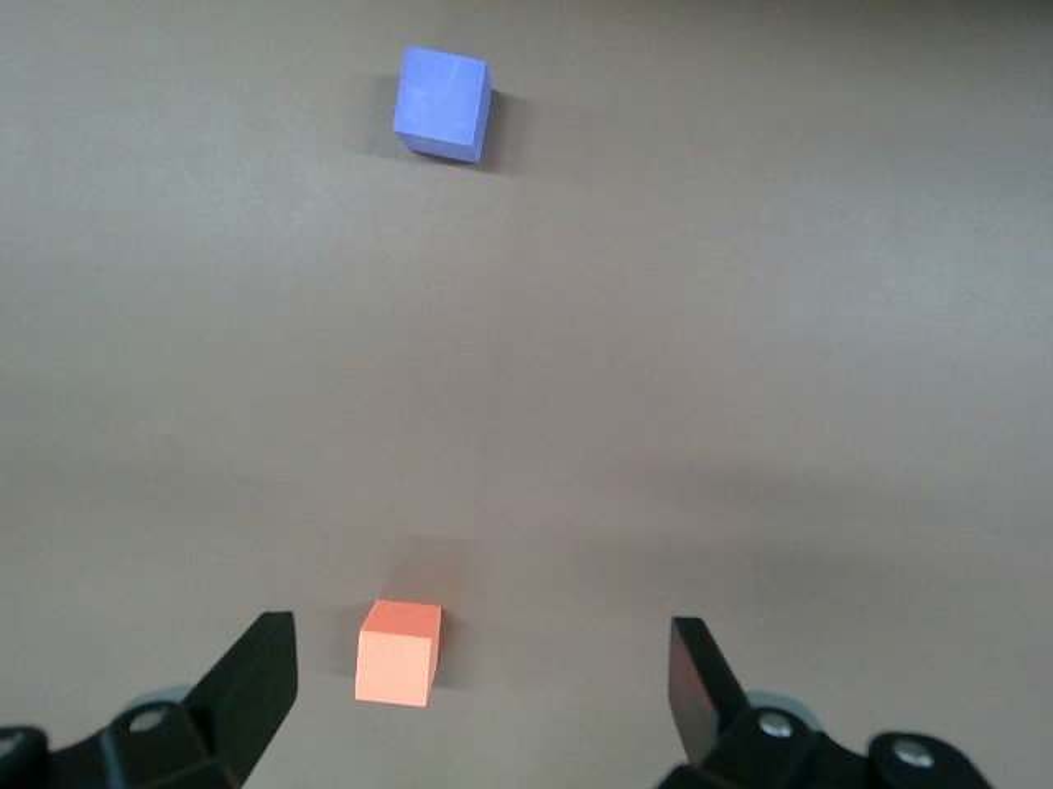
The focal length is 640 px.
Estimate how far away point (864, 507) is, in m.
0.56
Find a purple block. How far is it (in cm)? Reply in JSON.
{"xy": [441, 104], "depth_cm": 45.8}
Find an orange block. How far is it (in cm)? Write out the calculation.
Location: (398, 653)
Opposite edges: (391, 704), (403, 601)
Size in the image = √((403 - 391)² + (704 - 601)²) = 104 px
Real size ≈ 8.5 cm
Depth = focal length · real size / size in the image = 640 · 8.5 / 104 = 52.3 cm
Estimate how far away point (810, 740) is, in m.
0.10
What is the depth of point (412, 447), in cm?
55.5
